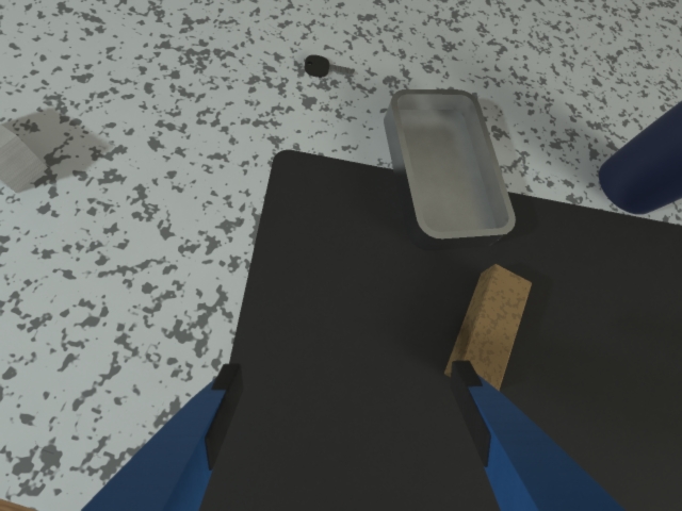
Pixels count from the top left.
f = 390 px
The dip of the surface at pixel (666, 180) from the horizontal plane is 88 deg.
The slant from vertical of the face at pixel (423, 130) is 90 deg.
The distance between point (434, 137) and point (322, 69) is 9.8 cm.
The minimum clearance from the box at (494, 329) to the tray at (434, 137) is 1.8 cm.
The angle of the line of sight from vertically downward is 23 deg.
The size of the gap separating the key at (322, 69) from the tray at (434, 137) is 4.1 cm.
